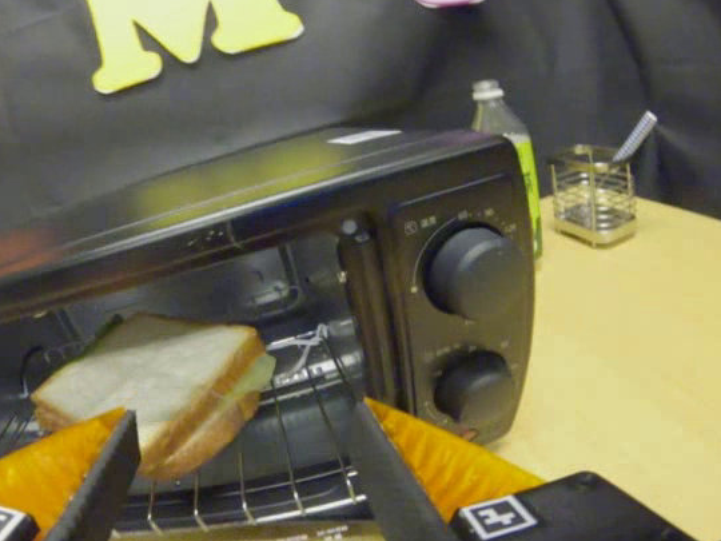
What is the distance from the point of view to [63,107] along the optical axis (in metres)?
0.47

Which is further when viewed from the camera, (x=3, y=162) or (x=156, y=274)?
(x=3, y=162)

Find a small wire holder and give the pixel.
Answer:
(592, 193)

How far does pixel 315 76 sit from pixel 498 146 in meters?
0.52

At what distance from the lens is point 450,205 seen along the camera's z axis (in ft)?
0.44

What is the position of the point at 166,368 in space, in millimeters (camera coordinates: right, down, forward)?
(-88, 53, 184)

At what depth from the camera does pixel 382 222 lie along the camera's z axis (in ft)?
0.42

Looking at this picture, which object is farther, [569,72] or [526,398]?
[569,72]

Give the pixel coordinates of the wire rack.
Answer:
(259, 466)

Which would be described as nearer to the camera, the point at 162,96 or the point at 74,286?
the point at 74,286

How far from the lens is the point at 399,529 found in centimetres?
9.4

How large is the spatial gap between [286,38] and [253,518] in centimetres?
64.1

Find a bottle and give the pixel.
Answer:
(509, 131)

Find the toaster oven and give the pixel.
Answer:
[195,294]

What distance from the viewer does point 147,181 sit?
0.54m

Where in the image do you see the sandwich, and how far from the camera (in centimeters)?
[160, 386], 17.3 centimeters

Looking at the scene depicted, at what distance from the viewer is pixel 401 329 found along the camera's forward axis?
0.484 ft

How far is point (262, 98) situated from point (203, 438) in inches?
20.91

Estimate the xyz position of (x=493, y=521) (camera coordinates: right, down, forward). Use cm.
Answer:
(3.2, 5.9, 7.4)

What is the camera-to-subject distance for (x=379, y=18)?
0.57 metres

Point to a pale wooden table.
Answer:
(662, 386)

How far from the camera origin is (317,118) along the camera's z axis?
1.900 feet

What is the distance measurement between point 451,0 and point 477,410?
2.362ft
